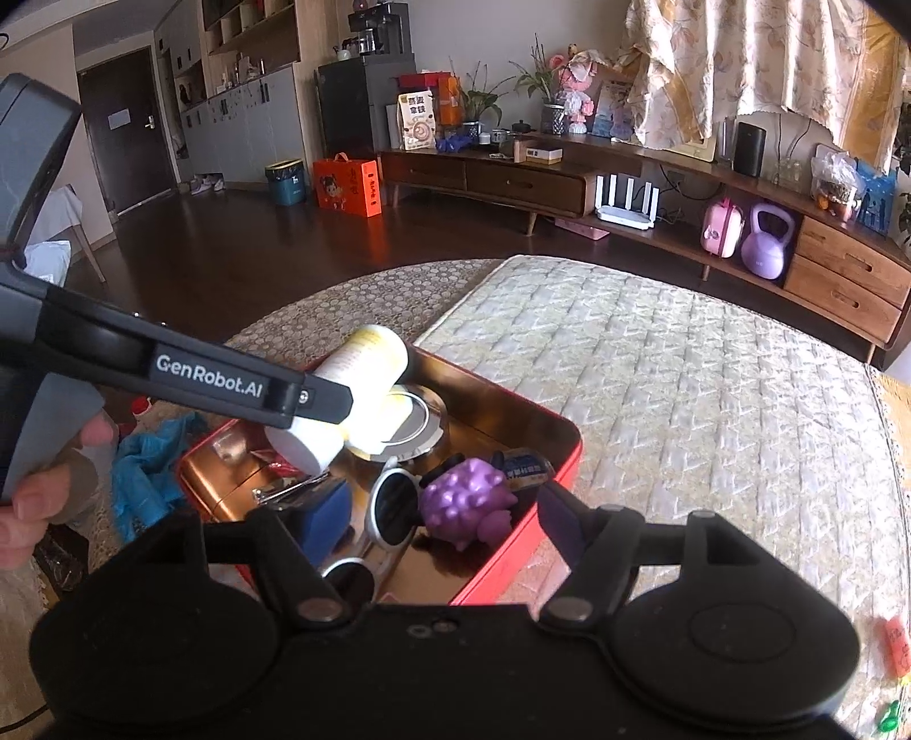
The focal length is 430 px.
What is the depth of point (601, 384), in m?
0.351
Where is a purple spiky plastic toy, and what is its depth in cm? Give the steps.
Position in the image: (466, 504)
Edges: (429, 533), (508, 487)
Apparent span = √((508 - 429)² + (533 - 487)²) = 91 px
True span ≈ 4.9 cm
Distance = focal length · true span / apparent span = 430 · 4.9 / 91 = 23.2 cm
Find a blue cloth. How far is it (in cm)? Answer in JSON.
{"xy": [147, 492], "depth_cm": 23.4}
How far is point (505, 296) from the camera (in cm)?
45.3
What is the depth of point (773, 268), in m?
1.120
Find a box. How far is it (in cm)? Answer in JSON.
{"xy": [346, 183], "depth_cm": 207.9}
